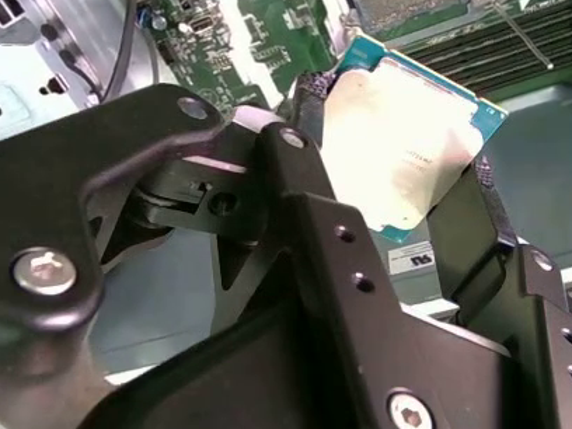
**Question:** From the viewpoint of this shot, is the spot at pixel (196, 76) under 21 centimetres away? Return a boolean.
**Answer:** False

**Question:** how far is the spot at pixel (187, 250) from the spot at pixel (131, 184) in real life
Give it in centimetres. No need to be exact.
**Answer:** 24

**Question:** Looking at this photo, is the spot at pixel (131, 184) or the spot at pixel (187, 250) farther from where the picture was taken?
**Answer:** spot at pixel (187, 250)

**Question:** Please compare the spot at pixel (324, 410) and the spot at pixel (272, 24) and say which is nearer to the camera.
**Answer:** spot at pixel (324, 410)

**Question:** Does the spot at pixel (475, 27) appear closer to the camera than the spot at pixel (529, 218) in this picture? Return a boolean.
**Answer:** False

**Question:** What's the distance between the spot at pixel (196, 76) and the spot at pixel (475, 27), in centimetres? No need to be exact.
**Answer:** 16

